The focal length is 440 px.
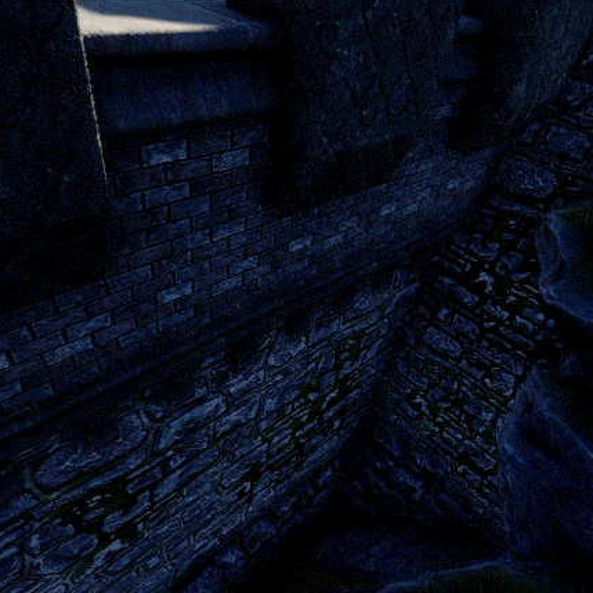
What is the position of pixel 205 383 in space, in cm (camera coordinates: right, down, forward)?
(-122, 118, 575)

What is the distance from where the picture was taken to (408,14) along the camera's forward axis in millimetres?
3267

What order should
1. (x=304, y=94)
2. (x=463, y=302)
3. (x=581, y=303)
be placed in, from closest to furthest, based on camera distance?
(x=304, y=94)
(x=581, y=303)
(x=463, y=302)

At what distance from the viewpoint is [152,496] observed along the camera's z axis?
6366 millimetres

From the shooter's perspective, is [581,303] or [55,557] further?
[55,557]

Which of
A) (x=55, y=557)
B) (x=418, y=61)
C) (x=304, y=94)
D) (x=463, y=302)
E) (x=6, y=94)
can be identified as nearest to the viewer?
(x=6, y=94)

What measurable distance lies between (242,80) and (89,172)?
1.48m

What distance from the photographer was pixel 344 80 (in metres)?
3.16

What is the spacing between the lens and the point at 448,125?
553 centimetres

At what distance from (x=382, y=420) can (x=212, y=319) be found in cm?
845

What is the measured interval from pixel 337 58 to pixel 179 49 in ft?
3.30

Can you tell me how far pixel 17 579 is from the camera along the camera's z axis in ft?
16.9

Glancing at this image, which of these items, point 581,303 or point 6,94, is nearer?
point 6,94

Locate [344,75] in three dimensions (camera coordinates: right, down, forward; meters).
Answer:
(0.32, -1.46, 3.14)

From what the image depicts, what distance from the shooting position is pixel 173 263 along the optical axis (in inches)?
143

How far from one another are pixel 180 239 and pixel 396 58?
6.81ft

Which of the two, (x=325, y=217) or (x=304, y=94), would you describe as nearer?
(x=304, y=94)

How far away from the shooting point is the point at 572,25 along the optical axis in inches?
204

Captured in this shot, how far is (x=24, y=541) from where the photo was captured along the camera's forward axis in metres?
4.86

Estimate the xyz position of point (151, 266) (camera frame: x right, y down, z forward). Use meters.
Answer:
(-1.14, -0.22, 3.47)

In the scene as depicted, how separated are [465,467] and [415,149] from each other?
305 inches

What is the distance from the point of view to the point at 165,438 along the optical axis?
5779 mm

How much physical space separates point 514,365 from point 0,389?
812 cm
